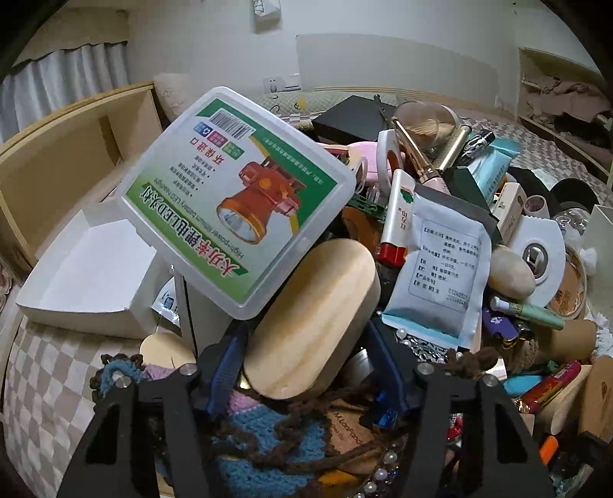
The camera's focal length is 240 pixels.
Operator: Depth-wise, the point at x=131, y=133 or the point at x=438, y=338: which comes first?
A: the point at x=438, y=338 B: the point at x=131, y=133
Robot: A
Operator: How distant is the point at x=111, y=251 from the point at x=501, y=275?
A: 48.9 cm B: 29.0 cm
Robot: A
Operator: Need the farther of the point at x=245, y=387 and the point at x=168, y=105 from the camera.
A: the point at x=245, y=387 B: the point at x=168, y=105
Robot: B
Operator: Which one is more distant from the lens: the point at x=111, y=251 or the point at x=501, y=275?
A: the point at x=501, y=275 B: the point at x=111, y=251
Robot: B
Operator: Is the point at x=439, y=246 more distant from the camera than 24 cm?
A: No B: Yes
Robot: A
